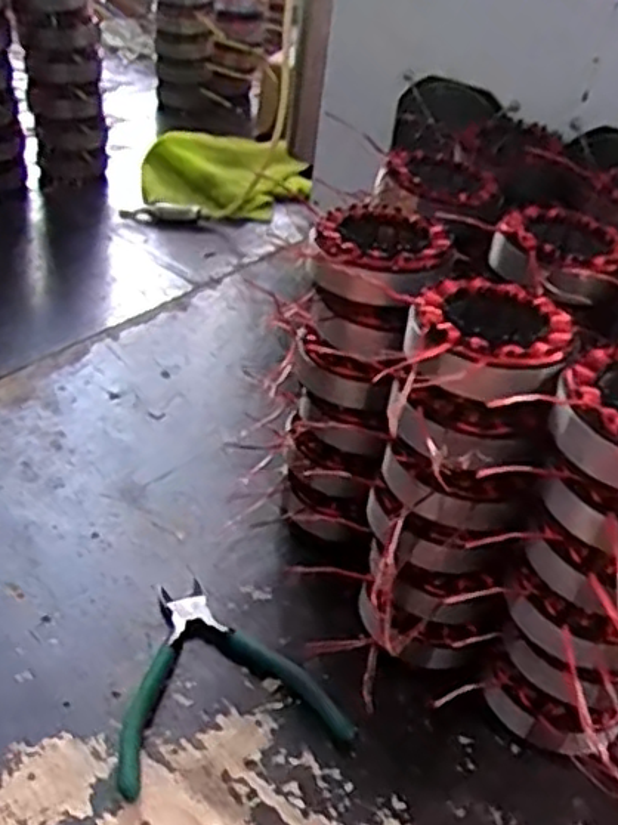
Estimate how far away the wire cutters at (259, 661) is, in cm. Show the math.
Endpoints: (118, 731), (355, 731)
Physical size ≈ 14.4 cm
Size in the image = 355 - 118 = 237 px
Focal length ≈ 850 px
Depth = focal length * physical size / size in the image = 850 * 14.4 / 237 = 51.6 cm
